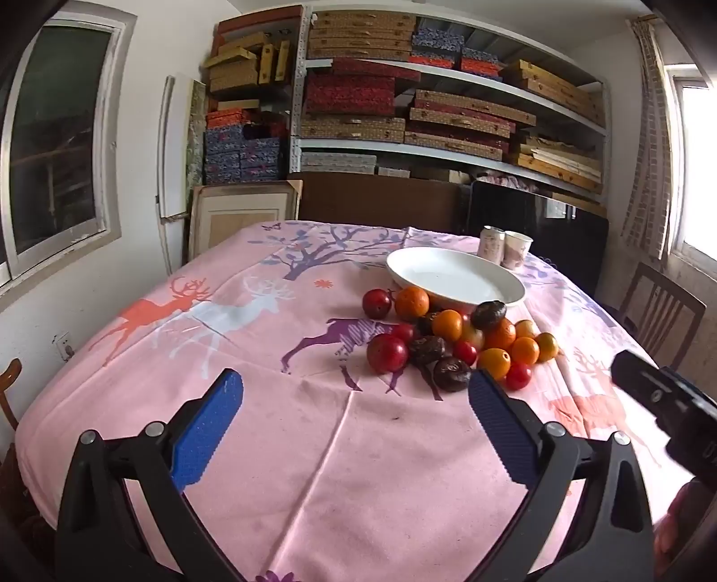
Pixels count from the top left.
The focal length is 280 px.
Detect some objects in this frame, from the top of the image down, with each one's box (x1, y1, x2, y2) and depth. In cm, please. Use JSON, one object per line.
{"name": "red box", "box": [331, 57, 420, 82], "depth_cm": 95.7}
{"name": "red box", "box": [305, 75, 395, 116], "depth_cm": 106.0}
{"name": "blue box", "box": [205, 124, 244, 155], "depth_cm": 133.5}
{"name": "blue box", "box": [205, 151, 241, 174], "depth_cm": 139.8}
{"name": "picture frame", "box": [187, 180, 303, 261], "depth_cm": 135.7}
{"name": "tin can", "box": [477, 226, 505, 265], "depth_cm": 59.1}
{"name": "paper cup", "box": [501, 231, 533, 270], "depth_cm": 56.8}
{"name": "white oval plate", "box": [386, 247, 526, 312], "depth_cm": 50.0}
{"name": "red cherry tomato", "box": [362, 289, 392, 320], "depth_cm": 36.1}
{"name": "red cherry tomato", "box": [390, 323, 418, 345], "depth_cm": 31.1}
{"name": "red cherry tomato", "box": [367, 334, 408, 374], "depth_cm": 26.5}
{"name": "red cherry tomato", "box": [452, 340, 477, 366], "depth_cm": 28.2}
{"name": "red cherry tomato", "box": [505, 362, 532, 391], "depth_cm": 24.7}

